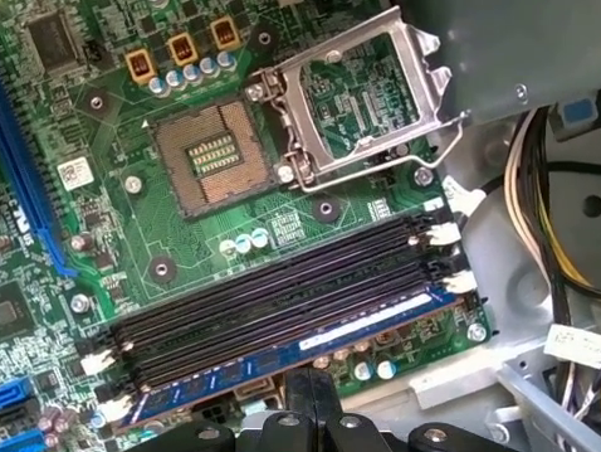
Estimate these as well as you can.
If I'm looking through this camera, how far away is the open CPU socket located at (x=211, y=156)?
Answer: 0.209 metres
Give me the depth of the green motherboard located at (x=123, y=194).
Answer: 0.209 metres
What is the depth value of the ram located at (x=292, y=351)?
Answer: 0.193 metres
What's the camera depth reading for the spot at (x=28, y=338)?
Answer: 0.212 metres
